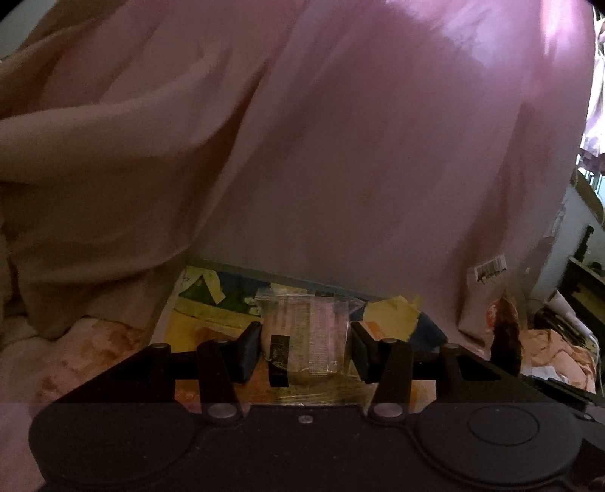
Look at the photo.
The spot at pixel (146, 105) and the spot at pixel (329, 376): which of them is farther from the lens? The spot at pixel (146, 105).
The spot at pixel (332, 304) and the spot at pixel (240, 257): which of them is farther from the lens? The spot at pixel (240, 257).
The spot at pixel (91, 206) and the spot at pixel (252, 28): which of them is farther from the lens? The spot at pixel (252, 28).
